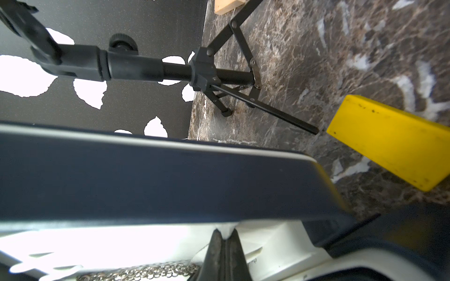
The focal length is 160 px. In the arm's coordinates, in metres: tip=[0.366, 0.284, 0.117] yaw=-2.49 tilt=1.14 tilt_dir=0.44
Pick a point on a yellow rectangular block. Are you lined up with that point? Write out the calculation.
Yellow rectangular block: at (389, 140)
Spot straight below the gripper: (331, 193)
Gap right in the picture ≈ 0.031 m
Gap up in the picture ≈ 0.052 m
Picture right, in the arm's axes = (cos(yaw), sin(yaw)) = (cos(-2.49), sin(-2.49)) = (-0.795, -0.606)
Picture up, in the arm's axes = (-sin(yaw), cos(yaw)) = (0.606, -0.795)
Move = gap right × picture right + gap up × picture up = 0.031 × (-0.795, -0.606) + 0.052 × (0.606, -0.795) = (0.007, -0.060) m
Goal = tip + move = (0.366, 0.284) + (0.007, -0.060) = (0.373, 0.224) m
Distance to move = √(0.007² + (-0.060)²) = 0.060 m
Lined up (within 0.02 m)? 0.060 ≥ 0.02, so no
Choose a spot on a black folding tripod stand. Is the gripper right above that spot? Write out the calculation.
Black folding tripod stand: at (233, 80)
Spot straight below the gripper: (331, 193)
Gap right in the picture ≈ -0.094 m
Gap up in the picture ≈ 0.092 m
Picture right, in the arm's axes = (cos(yaw), sin(yaw)) = (cos(-2.49), sin(-2.49)) = (-0.795, -0.606)
Picture up, in the arm's axes = (-sin(yaw), cos(yaw)) = (0.606, -0.795)
Move = gap right × picture right + gap up × picture up = -0.094 × (-0.795, -0.606) + 0.092 × (0.606, -0.795) = (0.130, -0.016) m
Goal = tip + move = (0.366, 0.284) + (0.130, -0.016) = (0.496, 0.268) m
Distance to move = √(0.130² + (-0.016)²) = 0.131 m
Lined up (within 0.02 m)? 0.131 ≥ 0.02, so no
